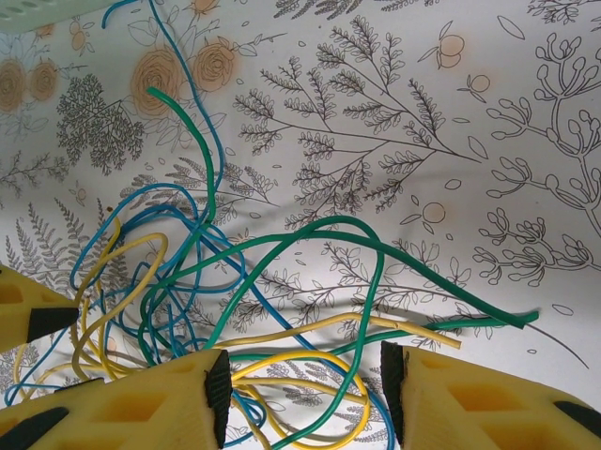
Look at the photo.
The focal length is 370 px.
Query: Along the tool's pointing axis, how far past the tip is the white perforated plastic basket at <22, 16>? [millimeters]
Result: approx. 201 mm
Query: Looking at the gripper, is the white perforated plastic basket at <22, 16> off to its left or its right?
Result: left
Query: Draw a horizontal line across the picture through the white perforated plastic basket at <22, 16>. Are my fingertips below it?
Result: yes
